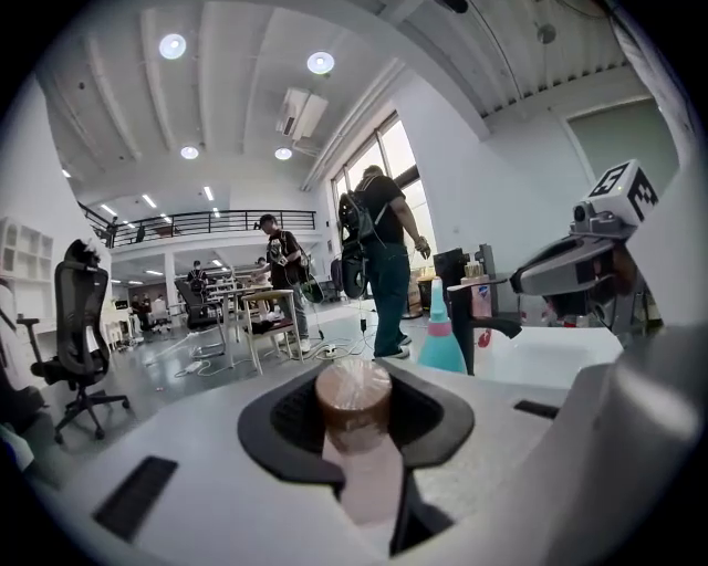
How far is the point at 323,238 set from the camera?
628.9cm

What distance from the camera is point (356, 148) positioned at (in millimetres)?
4270

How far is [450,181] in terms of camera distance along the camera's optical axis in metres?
2.189

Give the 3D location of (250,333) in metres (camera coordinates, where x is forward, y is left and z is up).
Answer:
(1.024, 0.701, -0.367)

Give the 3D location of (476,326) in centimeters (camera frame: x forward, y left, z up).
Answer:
(24.6, -21.5, -8.1)

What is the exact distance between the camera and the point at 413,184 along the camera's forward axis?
318.9 centimetres

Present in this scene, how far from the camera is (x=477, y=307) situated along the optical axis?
288 mm

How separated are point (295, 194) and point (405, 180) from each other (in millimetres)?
4691

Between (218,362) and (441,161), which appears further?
(441,161)

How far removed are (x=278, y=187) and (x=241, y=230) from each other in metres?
2.242

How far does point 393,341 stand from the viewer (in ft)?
4.180

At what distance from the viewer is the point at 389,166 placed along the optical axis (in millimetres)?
3575

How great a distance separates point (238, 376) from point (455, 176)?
368.6 cm

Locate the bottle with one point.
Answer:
(355,399)

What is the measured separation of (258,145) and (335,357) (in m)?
6.936

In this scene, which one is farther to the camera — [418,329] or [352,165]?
[352,165]

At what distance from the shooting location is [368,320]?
265.1 centimetres

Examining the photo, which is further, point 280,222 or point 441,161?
point 280,222
